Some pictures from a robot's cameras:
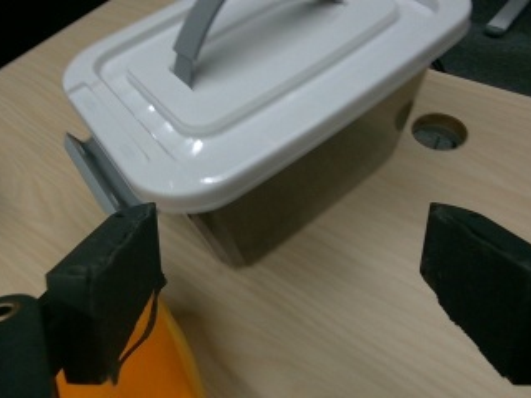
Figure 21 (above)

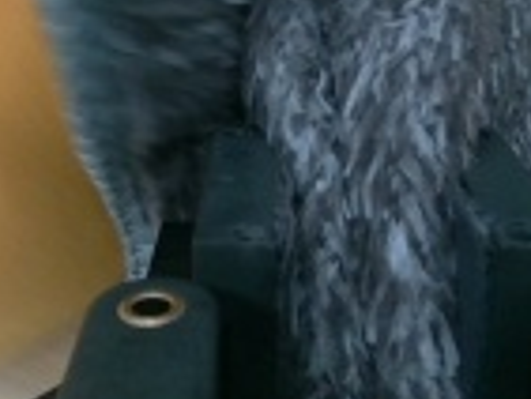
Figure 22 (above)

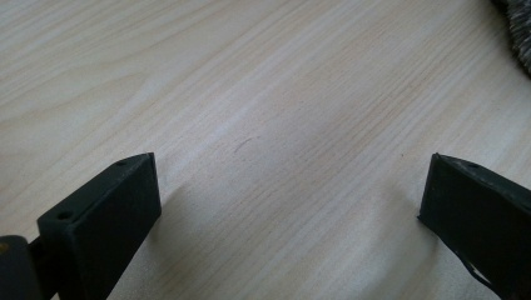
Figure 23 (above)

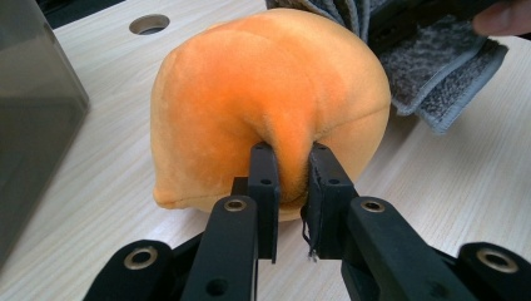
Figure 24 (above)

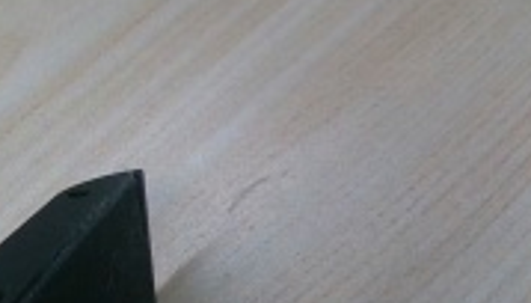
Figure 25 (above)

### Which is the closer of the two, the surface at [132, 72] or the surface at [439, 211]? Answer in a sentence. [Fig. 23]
From the camera's viewpoint, the closer of the surface at [132, 72] and the surface at [439, 211] is the surface at [439, 211].

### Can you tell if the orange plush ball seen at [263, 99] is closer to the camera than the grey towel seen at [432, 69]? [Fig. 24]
Yep

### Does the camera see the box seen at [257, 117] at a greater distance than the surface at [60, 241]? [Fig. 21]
Nope

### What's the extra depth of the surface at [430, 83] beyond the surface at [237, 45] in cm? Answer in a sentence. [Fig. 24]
Seen from the camera, the surface at [430, 83] lies further off than the surface at [237, 45] by about 6 centimeters.

